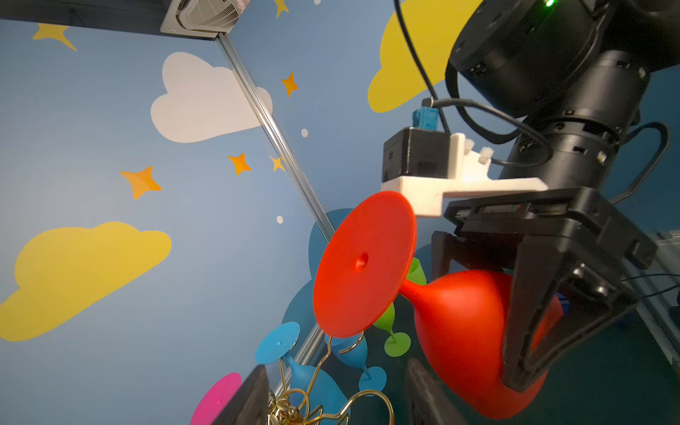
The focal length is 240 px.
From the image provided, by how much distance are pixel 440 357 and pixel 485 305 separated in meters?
0.04

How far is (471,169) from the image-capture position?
0.15 m

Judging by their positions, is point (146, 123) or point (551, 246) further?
point (146, 123)

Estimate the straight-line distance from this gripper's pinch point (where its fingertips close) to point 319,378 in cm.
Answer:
31.3

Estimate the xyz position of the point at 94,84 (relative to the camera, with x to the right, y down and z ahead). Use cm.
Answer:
(-47.9, -28.6, 47.8)

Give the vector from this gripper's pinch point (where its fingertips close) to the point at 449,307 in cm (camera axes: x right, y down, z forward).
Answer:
(6.5, -1.4, 3.8)

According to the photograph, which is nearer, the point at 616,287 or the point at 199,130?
the point at 616,287

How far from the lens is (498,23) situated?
13.5 cm

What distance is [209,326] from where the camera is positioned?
0.55 metres

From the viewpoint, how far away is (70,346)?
0.38 m

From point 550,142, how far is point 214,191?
656mm

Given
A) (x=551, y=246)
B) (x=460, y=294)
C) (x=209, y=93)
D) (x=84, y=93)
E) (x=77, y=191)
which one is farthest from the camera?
(x=209, y=93)

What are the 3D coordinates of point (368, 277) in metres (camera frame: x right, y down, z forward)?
(0.017, 0.019, 0.118)

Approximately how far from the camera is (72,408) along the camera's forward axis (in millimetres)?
368

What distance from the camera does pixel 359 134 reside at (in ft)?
2.34

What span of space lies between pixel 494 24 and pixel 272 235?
0.68m

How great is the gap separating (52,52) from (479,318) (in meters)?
0.76

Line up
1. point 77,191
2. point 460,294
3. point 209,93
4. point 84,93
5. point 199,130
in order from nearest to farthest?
1. point 460,294
2. point 77,191
3. point 84,93
4. point 199,130
5. point 209,93

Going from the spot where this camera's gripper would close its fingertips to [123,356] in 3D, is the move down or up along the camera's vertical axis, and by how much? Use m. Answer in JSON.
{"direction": "down", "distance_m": 0.148}

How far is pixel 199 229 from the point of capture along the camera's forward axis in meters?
0.58

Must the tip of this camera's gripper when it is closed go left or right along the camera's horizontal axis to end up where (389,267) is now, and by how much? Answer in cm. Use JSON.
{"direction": "right", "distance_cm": 2.5}

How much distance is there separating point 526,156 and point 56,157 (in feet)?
2.19

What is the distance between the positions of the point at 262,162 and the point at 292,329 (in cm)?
56.3

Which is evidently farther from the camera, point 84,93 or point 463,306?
point 84,93

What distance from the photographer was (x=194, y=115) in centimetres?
62.5

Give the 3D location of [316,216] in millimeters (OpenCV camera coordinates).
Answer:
(-73, -69, 911)

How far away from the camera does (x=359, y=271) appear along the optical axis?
0.417 ft
